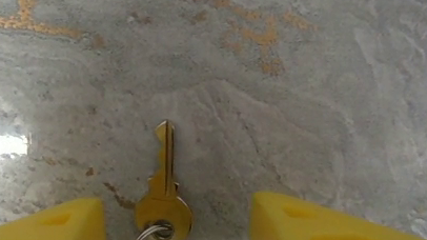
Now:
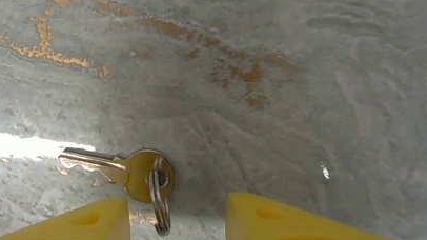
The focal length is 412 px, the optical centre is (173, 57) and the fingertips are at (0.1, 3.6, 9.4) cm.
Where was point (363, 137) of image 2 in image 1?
[381, 98]
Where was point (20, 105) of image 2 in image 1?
out of view
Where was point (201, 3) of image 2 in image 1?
out of view
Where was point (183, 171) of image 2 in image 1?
[191, 149]
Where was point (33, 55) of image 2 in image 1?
[10, 26]
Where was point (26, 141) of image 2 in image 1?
[6, 129]
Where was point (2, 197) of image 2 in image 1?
out of view
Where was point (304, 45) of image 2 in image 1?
[321, 2]
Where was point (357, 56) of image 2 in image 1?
[376, 11]
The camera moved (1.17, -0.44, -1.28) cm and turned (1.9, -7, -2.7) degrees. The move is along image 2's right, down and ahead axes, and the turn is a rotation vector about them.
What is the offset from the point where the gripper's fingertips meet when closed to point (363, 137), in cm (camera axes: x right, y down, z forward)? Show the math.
Match in image 1: (381, 98)
Lens distortion: small
Corrected for the turn = (381, 98) rotated by (-1.9, 7, 2.7) degrees = (447, 127)
Parallax in x = 447 - 363 = 84 px
Pixels from centre = 447 - 173 = 274 px
Depth = (focal length * move right - pixels from centre * move ahead) / parallax = (412 * 1.17 - 274 * (-1.28)) / 84 = (482.04 - (-350.72)) / 84 = 832.76 / 84 = 9.9 cm
Right of the camera = (x - centre x) * depth / focal length = (363 - 173) * 9.9 / 412 = 4.6 cm
Down from the camera = (y - centre y) * depth / focal length = (137 - 57) * 9.9 / 412 = 1.9 cm
Offset = (right, down, depth) - fingertips = (4.6, 1.9, 9.9) - (0.1, 3.6, 9.4) = (4.5, -1.7, 0.5) cm
Would closing now pinch that exact spot? maybe
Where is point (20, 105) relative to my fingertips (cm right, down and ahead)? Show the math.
Match in image 1: out of view, so can't triangulate
Estimated depth ≈ 10.5 cm
Right of the camera = (x - centre x) * depth / focal length = (20 - 173) * 10.5 / 412 = -3.9 cm
Down from the camera = (y - centre y) * depth / focal length = (105 - 57) * 10.5 / 412 = 1.2 cm
Offset = (right, down, depth) - fingertips = (-3.9, 1.2, 10.5) - (0.1, 3.6, 9.4) = (-4.0, -2.4, 1.1) cm
Would closing now pinch that exact spot? no
